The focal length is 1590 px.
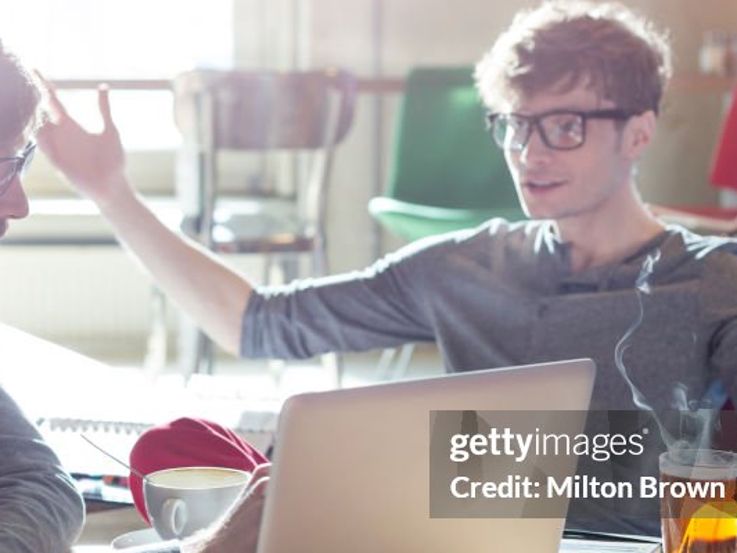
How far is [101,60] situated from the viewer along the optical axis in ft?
19.2

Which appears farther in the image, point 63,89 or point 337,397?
point 63,89

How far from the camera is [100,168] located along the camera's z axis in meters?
2.03

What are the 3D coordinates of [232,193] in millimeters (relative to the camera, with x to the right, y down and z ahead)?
(-496, -302, 5755)

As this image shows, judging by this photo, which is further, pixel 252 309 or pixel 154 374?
pixel 154 374

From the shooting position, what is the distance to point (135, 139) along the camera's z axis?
233 inches

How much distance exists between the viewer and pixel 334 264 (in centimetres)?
566

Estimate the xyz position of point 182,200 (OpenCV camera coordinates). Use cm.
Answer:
(-51, -21, 430)

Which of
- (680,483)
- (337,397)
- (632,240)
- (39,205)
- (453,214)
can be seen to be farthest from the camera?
(39,205)

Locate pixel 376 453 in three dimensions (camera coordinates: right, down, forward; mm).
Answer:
(5, 116, 1036)

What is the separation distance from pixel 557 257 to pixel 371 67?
3.72 m

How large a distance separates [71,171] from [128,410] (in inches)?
12.8

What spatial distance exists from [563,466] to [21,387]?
1215mm

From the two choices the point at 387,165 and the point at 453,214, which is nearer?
the point at 453,214

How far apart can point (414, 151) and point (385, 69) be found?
1.10 metres

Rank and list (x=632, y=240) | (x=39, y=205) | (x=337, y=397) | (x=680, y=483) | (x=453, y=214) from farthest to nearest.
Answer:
1. (x=39, y=205)
2. (x=453, y=214)
3. (x=632, y=240)
4. (x=680, y=483)
5. (x=337, y=397)

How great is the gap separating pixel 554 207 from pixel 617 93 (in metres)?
0.18

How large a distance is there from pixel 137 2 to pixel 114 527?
13.5 ft

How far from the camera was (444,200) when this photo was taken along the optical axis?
4.72m

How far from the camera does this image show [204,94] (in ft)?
13.1

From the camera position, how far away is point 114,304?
5699 mm

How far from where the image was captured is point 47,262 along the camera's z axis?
567cm

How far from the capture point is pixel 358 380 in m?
4.62
